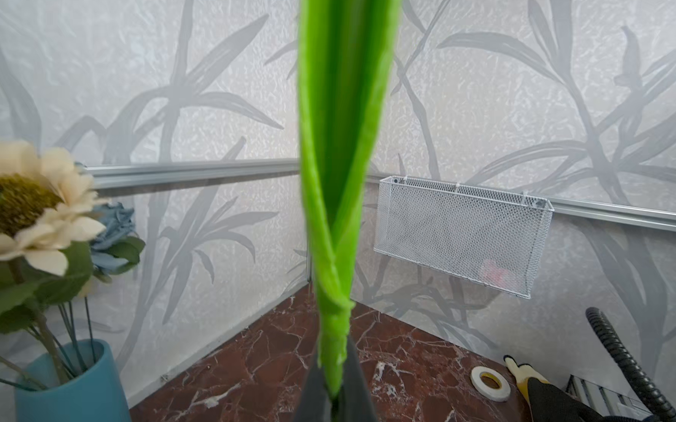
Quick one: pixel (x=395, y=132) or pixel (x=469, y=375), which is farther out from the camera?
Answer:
pixel (x=395, y=132)
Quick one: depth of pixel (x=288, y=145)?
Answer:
74.2 cm
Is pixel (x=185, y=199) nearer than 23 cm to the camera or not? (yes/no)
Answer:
no
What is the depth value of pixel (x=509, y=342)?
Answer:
65.7 cm
